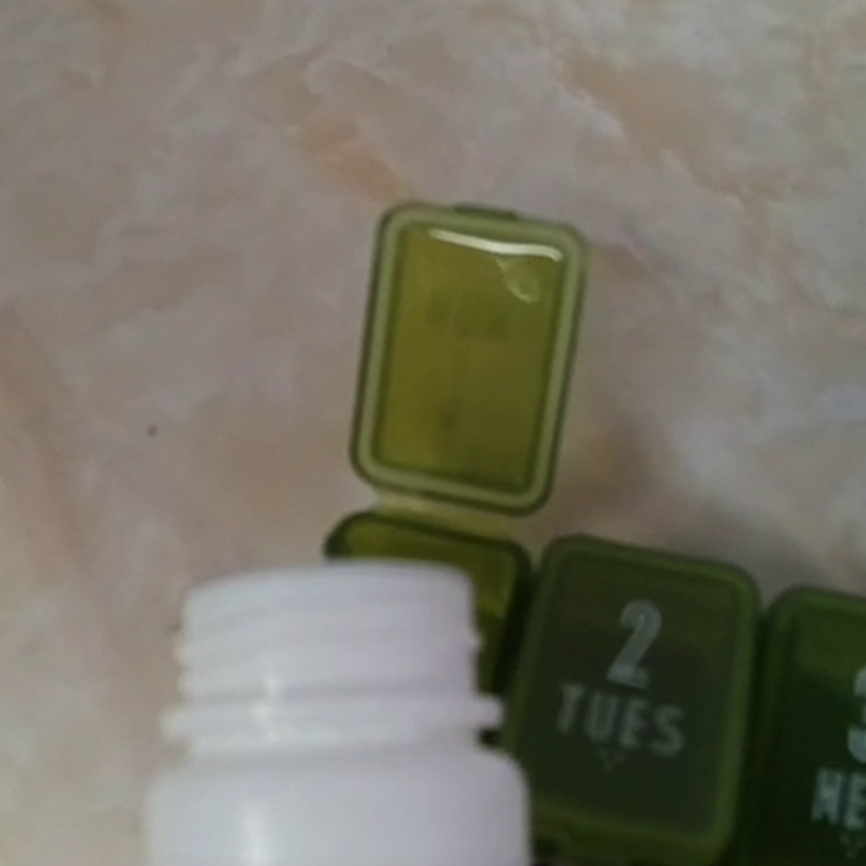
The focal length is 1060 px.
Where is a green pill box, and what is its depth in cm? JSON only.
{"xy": [626, 721], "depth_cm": 11.6}
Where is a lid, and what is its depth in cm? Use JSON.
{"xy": [474, 304], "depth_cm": 14.0}
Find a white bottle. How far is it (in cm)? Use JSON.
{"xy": [331, 715], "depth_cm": 7.9}
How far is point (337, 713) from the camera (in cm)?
7.9
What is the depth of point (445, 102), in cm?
21.5
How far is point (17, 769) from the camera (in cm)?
15.8
